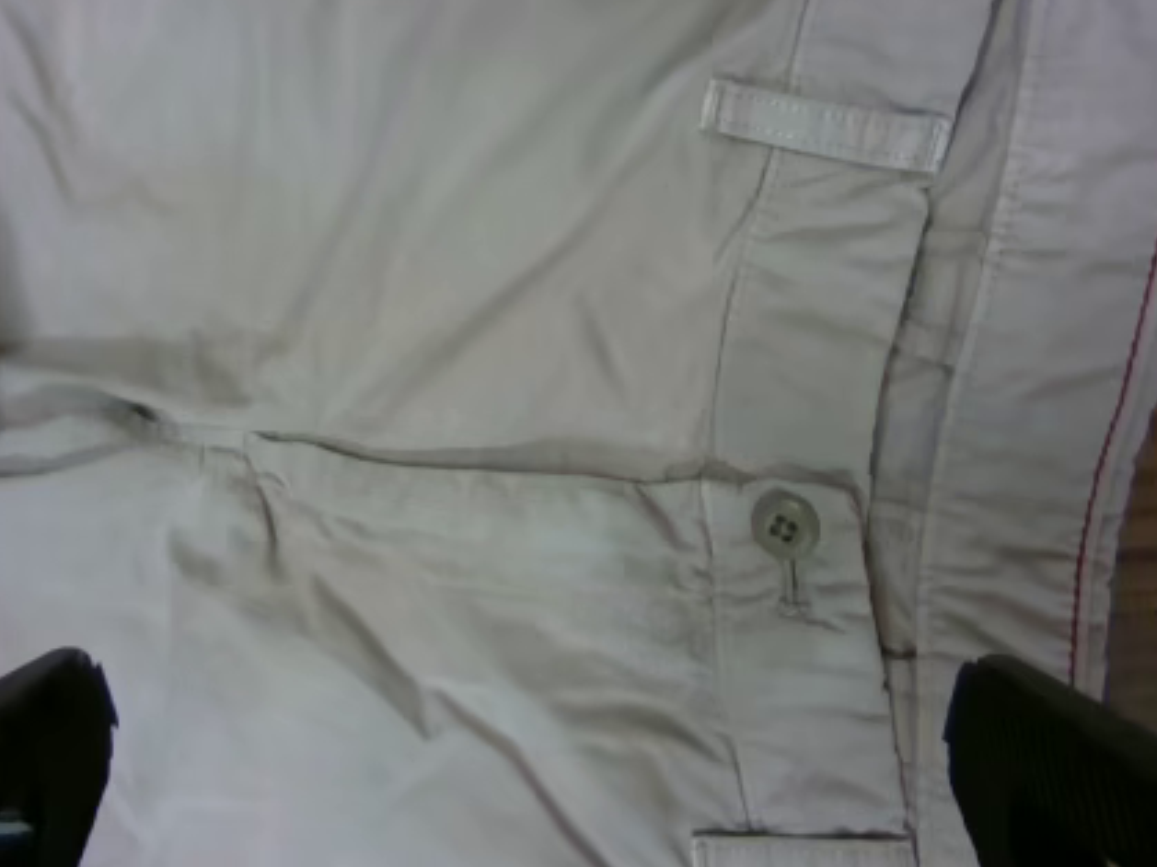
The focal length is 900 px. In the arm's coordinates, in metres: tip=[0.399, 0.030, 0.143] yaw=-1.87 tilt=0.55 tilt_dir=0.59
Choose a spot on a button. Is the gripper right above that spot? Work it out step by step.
Button: at (785, 517)
Going straight down, the gripper lands at: (784, 461)
Gap right in the picture: about 0.000 m
Gap up in the picture: about -0.015 m
Picture right, in the arm's axes = (cos(yaw), sin(yaw)) = (cos(-1.87), sin(-1.87)) = (-0.295, -0.956)
Picture up, in the arm's axes = (-sin(yaw), cos(yaw)) = (0.956, -0.295)
Move = gap right * picture right + gap up * picture up = 0.000 * (-0.295, -0.956) + (-0.015) * (0.956, -0.295) = (-0.014, 0.004) m
Goal = tip + move = (0.399, 0.030) + (-0.014, 0.004) = (0.385, 0.034) m
Length of the move = sqrt((-0.014)^2 + 0.004^2) = 0.015 m
Lined up (within 0.02 m)? 0.015 < 0.02, so yes
